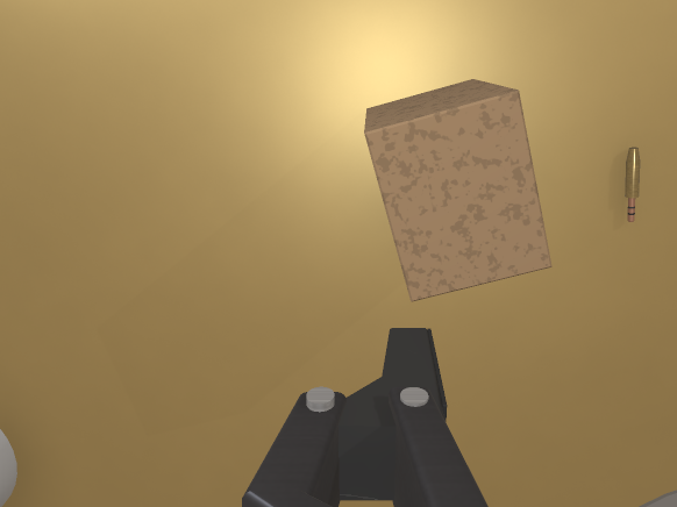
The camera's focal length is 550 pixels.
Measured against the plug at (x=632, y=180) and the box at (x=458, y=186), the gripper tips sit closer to the box.
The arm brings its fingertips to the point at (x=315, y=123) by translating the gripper 0.070 m to the left, 0.026 m up and 0.182 m forward.
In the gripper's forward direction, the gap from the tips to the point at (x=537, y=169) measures 0.182 m.
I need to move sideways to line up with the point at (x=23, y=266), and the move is 0.236 m to the left.
